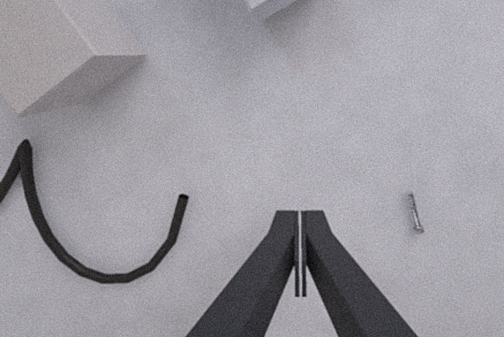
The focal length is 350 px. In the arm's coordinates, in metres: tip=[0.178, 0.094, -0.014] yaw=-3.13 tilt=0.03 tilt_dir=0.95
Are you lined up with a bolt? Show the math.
Bolt: pixel (417, 225)
Spot straight below the gripper: (300, 192)
Offset right in the picture ≈ 0.065 m
Offset up in the picture ≈ -0.018 m
Picture right, in the arm's axes = (cos(yaw), sin(yaw)) = (cos(-3.13), sin(-3.13)) = (-1.000, -0.012)
Picture up, in the arm's axes = (-sin(yaw), cos(yaw)) = (0.012, -1.000)
Move = offset right × picture right + offset up × picture up = 0.065 × (-1.000, -0.012) + (-0.018) × (0.012, -1.000) = (-0.065, 0.017) m
New position = tip + move = (0.178, 0.094) + (-0.065, 0.017) = (0.113, 0.111) m
Distance to move = √((-0.065)² + 0.017²) = 0.067 m
Lined up (within 0.02 m)? 0.067 ≥ 0.02, so no
